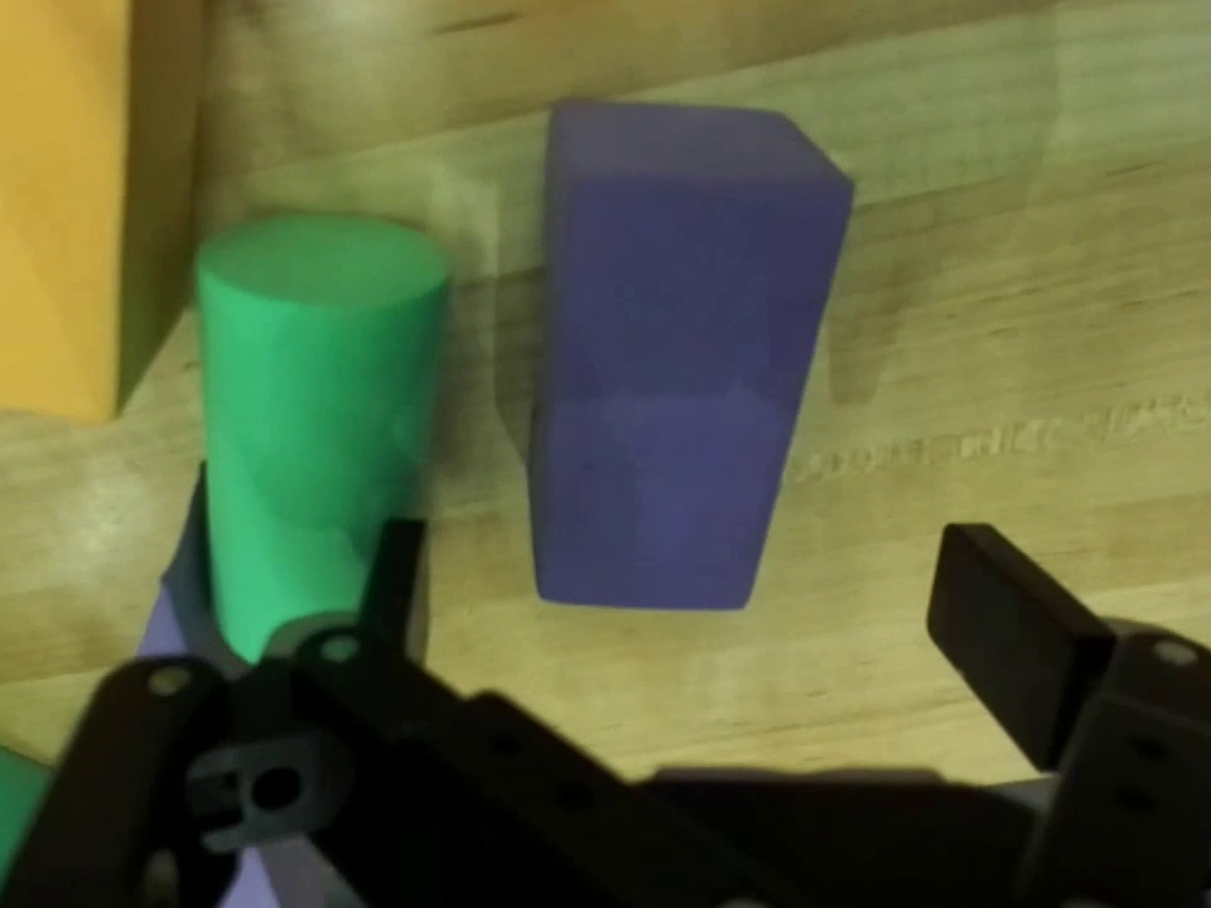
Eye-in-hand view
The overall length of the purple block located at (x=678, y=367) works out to 7.9 cm.
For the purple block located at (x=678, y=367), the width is 3.7 cm.
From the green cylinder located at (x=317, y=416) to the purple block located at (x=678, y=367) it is 5.2 cm.
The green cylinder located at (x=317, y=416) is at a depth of 13.5 cm.
